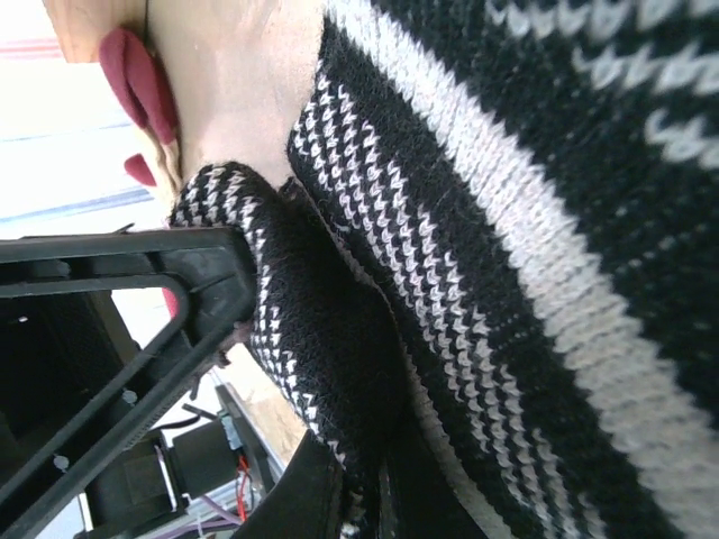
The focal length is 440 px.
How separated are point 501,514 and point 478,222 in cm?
5.4

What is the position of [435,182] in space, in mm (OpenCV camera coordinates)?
(11, -12, 65)

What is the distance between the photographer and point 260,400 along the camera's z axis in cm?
30.4

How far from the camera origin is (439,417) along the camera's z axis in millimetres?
84

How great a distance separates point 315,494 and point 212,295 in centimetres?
3.9

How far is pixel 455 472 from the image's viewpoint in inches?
3.38

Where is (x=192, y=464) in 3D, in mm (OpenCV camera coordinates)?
(-158, 190, 423)

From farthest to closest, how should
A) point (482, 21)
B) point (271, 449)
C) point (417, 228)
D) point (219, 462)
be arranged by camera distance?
1. point (219, 462)
2. point (271, 449)
3. point (417, 228)
4. point (482, 21)

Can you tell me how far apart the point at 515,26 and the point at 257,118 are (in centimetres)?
10.4

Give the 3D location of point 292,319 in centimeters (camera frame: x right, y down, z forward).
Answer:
(-1.1, 0.9, 7.7)

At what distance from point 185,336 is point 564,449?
6.4 cm

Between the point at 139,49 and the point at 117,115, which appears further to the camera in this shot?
the point at 117,115

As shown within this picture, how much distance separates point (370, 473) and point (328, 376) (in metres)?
0.017

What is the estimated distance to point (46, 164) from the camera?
0.590 meters

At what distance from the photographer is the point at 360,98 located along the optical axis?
0.235 ft

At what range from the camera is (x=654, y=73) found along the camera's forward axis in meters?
0.039

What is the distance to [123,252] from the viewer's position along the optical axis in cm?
7.5

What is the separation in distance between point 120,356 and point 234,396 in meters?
0.365

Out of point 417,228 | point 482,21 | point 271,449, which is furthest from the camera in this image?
point 271,449

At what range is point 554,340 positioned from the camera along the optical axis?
0.056 metres

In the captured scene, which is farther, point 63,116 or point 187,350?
point 63,116

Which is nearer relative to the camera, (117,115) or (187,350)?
(187,350)

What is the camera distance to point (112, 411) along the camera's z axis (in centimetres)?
7.8
